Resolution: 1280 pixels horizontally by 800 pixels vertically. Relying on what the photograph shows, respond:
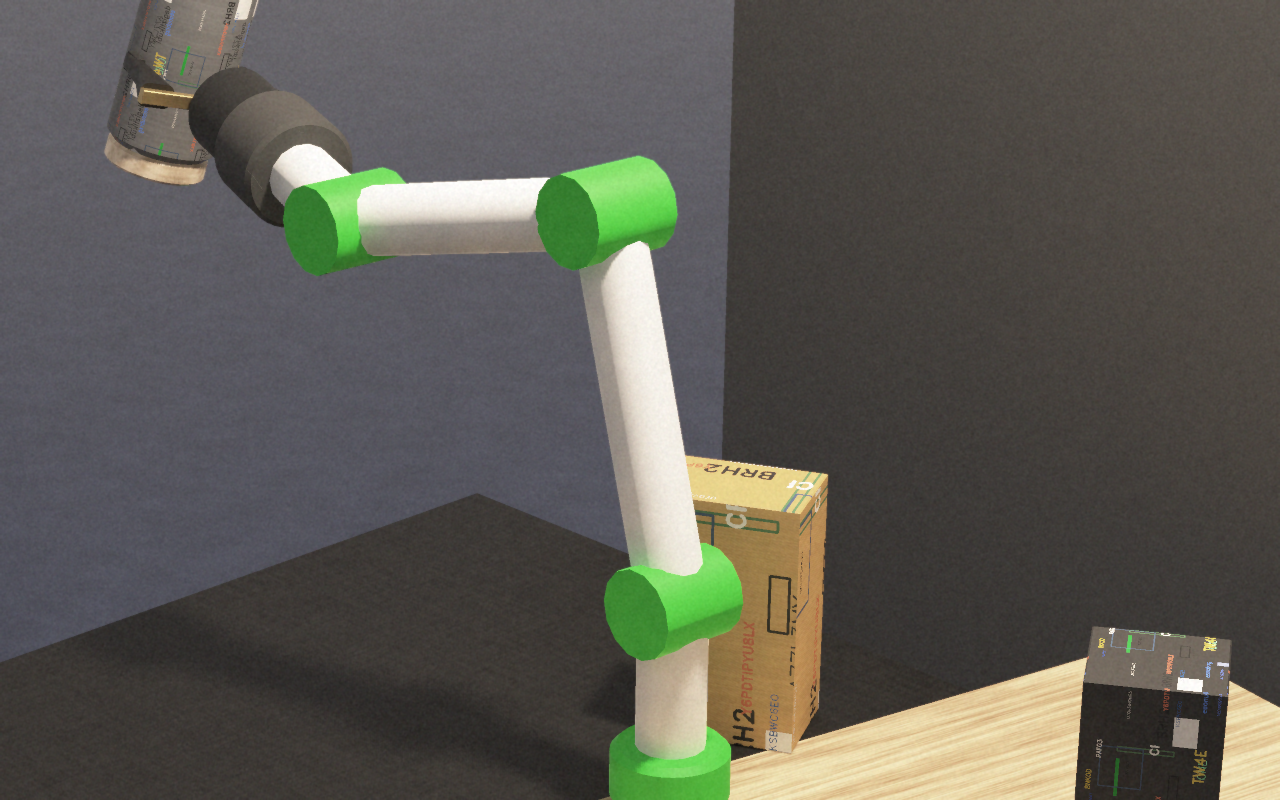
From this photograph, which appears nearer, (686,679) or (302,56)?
(686,679)

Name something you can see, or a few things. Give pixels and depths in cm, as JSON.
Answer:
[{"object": "jar", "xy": [184, 64], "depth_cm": 195.1}]

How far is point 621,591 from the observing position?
1720mm

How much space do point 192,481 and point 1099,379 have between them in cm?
198.4

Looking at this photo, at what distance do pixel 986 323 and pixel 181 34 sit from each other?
62.5 cm

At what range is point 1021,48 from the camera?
211.7 centimetres

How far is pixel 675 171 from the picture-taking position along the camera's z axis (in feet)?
17.32

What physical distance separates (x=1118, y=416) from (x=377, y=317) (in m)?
2.50

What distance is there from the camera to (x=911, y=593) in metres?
2.32

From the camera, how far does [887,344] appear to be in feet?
7.45

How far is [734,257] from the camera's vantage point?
2.36 m

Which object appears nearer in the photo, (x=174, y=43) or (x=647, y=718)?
(x=647, y=718)

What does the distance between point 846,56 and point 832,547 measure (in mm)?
388

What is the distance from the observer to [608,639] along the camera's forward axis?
1981 millimetres

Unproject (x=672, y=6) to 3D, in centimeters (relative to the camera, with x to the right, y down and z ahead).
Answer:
(6.9, -83.2, 645.6)

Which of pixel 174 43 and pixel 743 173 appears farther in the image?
pixel 743 173

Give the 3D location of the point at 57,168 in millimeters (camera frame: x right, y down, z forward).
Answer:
(-999, -397, 5235)

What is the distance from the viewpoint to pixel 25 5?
20.891 feet
